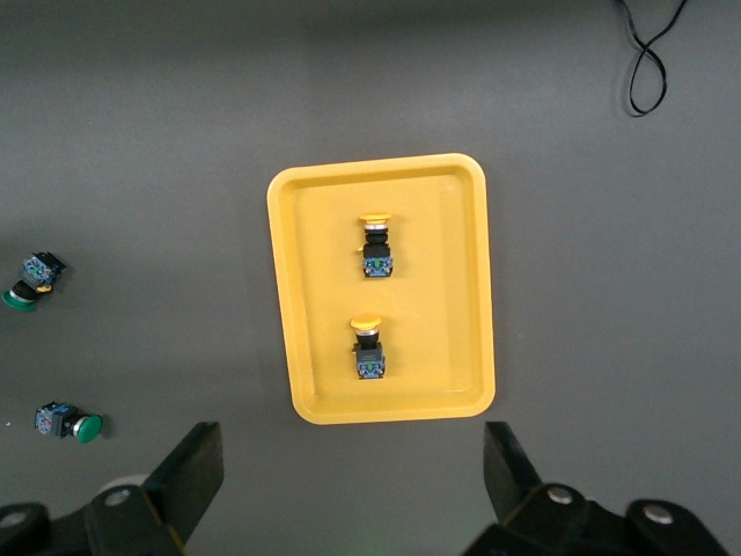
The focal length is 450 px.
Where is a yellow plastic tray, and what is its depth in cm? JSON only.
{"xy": [295, 348], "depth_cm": 58.7}
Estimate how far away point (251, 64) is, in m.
0.55
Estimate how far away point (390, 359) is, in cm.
60.3
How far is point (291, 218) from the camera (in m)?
0.57
